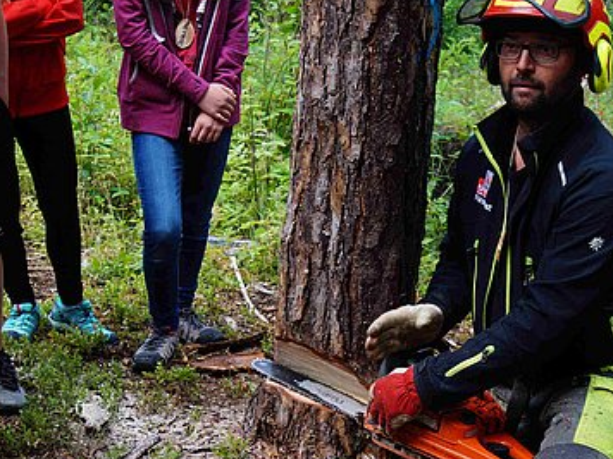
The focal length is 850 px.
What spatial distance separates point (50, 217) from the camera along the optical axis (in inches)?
169

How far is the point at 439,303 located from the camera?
3225mm

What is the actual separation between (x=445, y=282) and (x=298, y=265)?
0.57 meters

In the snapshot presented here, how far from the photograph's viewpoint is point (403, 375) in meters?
2.85

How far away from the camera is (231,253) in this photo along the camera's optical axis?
574cm

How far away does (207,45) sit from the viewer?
4.15 metres

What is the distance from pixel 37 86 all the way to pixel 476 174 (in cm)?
216

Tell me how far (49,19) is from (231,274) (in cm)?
197

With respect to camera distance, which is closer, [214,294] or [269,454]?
[269,454]

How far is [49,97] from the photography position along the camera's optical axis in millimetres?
4152

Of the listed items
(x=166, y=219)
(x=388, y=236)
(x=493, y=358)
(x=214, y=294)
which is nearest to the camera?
(x=493, y=358)

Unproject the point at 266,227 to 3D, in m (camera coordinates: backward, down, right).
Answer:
(-6.06, -0.01, -0.28)

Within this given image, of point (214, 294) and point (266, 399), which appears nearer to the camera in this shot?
point (266, 399)

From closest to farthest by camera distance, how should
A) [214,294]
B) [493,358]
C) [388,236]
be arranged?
1. [493,358]
2. [388,236]
3. [214,294]

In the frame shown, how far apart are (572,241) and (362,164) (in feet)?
2.82

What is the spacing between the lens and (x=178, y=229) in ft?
13.2

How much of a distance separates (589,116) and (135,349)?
2552mm

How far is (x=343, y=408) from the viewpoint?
3.18 metres

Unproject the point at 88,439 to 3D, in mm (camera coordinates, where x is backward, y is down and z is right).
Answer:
(-3572, 875, -902)

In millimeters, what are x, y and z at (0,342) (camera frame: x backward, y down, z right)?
(-3759, 494, -1309)

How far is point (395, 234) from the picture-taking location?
3.24m

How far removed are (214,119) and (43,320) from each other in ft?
4.83

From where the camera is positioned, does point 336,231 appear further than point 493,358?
Yes
